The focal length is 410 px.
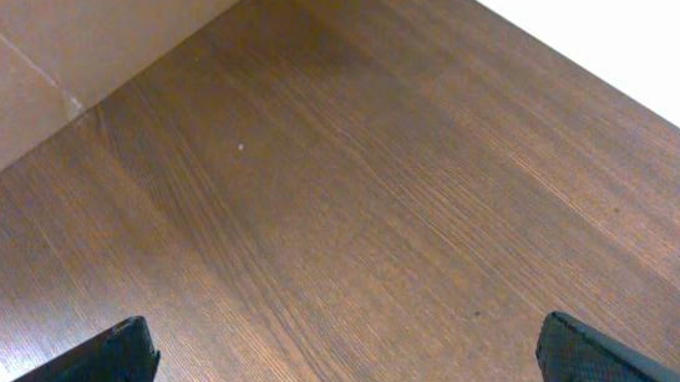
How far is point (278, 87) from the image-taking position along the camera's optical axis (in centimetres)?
45.1

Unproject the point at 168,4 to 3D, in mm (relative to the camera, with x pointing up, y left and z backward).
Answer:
(204, 187, -446)

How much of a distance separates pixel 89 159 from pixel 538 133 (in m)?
0.468

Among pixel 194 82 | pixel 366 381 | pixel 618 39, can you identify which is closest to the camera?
pixel 366 381

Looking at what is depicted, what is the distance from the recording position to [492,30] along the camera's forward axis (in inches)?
18.28

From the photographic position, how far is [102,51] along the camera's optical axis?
42.6 cm

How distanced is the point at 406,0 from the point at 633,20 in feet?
0.792

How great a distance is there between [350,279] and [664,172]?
0.322 meters

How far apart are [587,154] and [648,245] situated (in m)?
0.100

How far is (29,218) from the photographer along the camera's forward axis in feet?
1.335

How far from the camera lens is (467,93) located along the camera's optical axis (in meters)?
0.432

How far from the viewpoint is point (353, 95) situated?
1.447 feet

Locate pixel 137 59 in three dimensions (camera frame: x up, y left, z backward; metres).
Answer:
(0.149, 0.228, -0.461)

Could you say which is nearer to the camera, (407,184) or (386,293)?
(386,293)

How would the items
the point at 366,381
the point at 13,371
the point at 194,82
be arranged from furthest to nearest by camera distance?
the point at 194,82 > the point at 13,371 > the point at 366,381

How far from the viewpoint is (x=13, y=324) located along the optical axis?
1.199 ft

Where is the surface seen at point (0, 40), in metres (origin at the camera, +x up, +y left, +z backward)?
(0.130, 0.293, -0.356)

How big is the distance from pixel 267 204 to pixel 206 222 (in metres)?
0.061

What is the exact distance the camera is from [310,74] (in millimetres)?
457

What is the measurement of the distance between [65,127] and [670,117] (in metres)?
0.639

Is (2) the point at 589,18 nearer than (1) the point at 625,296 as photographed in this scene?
No

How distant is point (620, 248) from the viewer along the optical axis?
354 mm
